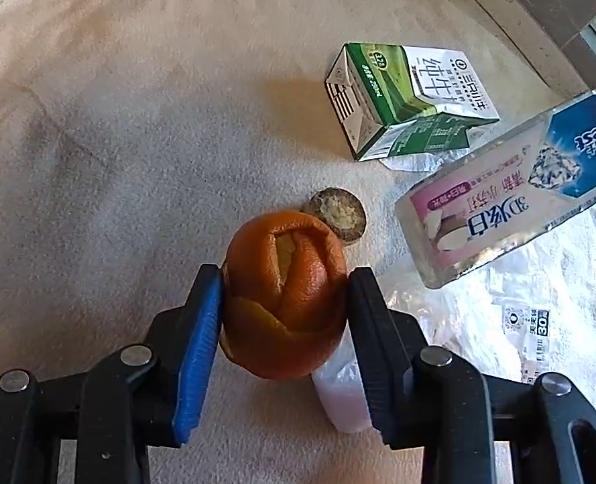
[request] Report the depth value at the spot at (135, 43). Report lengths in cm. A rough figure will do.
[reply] 21 centimeters
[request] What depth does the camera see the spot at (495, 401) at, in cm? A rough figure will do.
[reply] 7 centimeters
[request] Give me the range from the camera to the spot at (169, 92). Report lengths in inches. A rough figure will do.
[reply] 8 inches
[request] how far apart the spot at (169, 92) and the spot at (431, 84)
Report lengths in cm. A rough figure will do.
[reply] 17 centimeters
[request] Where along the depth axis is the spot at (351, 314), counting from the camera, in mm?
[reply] 111 millimeters
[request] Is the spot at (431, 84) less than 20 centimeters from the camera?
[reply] no
